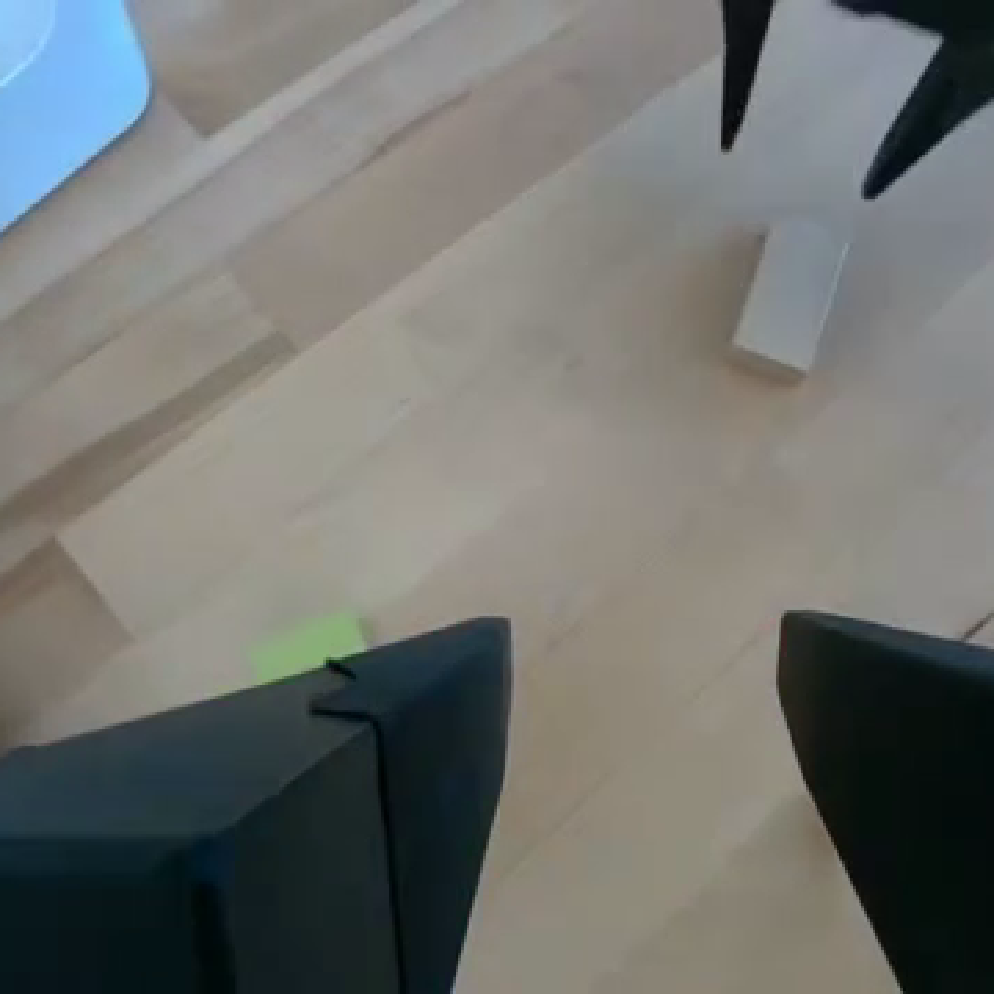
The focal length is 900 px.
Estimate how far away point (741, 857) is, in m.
0.307
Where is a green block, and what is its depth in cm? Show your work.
Pixel: (302, 644)
Edge pixels: (253, 664), (360, 629)
Apparent span = √((360 − 253)² + (664 − 629)²) = 113 px
Actual span ≈ 3.8 cm
Distance = focal length × actual span / apparent span = 900 × 3.8 / 113 = 30.3 cm
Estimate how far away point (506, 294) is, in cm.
34.1
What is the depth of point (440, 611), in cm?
31.5
